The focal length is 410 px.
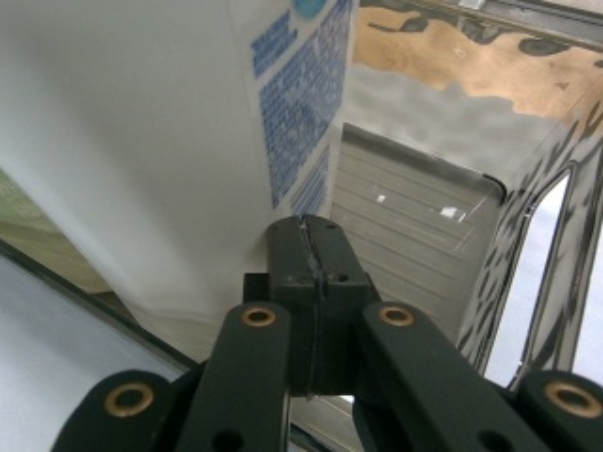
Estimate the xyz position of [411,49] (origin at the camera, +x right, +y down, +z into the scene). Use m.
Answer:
(0.046, -0.074, 0.175)

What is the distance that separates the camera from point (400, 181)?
0.674 ft

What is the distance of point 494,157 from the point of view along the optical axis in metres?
0.197

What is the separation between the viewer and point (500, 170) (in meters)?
0.200

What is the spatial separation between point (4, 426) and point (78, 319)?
4.6 cm

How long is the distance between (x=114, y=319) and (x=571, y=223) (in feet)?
0.532

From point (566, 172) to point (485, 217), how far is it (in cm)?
5.6

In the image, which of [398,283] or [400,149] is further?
[400,149]

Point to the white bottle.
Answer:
(149,142)

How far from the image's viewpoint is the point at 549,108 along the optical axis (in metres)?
0.167

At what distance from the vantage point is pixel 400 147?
0.215 m

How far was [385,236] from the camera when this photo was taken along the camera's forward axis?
19.1 centimetres

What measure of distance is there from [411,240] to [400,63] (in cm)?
7.8

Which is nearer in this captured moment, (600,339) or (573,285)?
(573,285)

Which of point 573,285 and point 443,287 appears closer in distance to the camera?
point 573,285

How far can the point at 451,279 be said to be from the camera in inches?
7.17

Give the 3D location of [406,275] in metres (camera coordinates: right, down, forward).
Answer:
(0.045, 0.022, 0.182)

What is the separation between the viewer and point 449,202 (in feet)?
0.658
